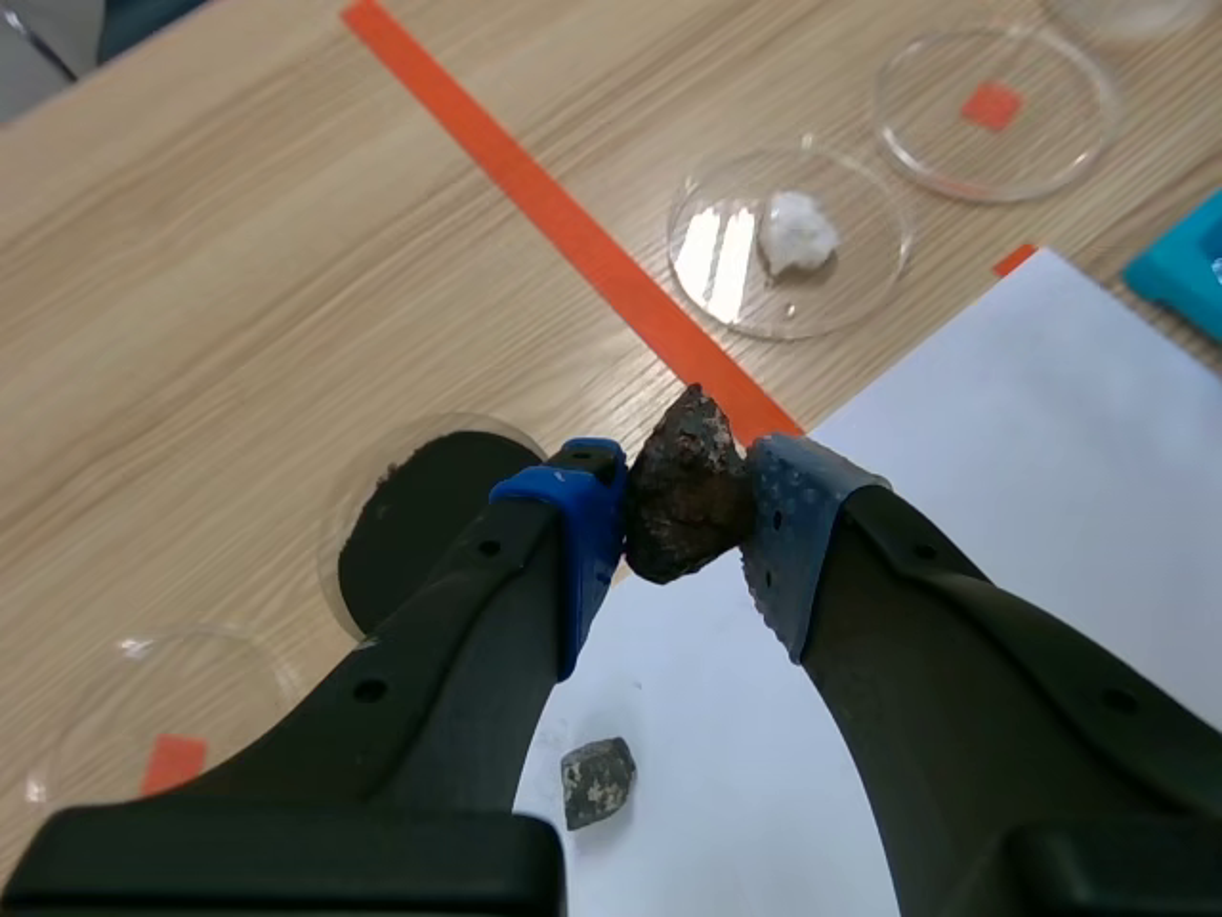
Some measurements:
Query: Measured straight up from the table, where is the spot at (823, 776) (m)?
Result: 0.000 m
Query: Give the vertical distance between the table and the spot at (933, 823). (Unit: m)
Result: 0.139 m
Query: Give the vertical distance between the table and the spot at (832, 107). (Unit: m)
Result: 0.000 m
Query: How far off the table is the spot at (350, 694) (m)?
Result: 0.168 m
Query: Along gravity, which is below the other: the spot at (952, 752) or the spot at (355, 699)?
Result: the spot at (952, 752)
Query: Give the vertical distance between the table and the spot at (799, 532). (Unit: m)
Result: 0.126 m
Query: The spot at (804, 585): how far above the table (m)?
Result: 0.122 m
